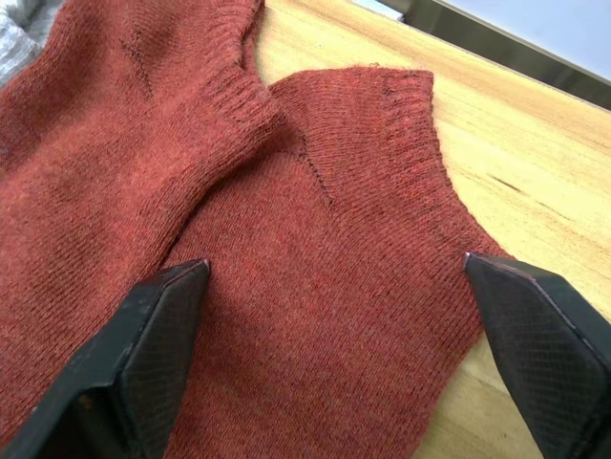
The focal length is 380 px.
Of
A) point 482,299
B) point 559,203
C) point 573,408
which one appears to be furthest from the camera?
point 559,203

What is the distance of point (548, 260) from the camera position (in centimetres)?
11.3

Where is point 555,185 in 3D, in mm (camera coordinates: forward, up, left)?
(124, 14, -84)

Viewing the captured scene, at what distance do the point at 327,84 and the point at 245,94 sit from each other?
2.9cm

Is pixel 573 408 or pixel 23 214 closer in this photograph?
pixel 573 408

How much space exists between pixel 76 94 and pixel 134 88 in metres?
0.019

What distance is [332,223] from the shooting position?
10.7 cm

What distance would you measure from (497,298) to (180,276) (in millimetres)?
72

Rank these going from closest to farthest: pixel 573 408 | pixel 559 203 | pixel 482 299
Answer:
pixel 573 408 < pixel 482 299 < pixel 559 203

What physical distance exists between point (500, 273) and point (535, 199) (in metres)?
0.052

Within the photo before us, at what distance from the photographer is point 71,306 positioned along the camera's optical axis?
0.091 meters

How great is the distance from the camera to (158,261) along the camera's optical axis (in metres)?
0.098

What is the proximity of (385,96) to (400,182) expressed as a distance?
1.26 inches

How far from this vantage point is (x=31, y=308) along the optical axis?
9.0cm

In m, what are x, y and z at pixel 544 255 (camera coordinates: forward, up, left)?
(0.114, -0.009, -0.074)

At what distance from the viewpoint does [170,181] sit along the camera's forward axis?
10.8 cm

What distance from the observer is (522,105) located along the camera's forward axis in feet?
0.444

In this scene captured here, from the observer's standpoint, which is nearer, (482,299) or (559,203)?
(482,299)

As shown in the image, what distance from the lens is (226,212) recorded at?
0.366ft

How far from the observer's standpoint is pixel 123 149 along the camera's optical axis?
11.7 cm

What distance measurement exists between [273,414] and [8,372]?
6.2cm

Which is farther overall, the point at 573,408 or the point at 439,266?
the point at 439,266

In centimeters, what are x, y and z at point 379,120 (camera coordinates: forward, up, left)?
(11.9, 3.4, -2.4)
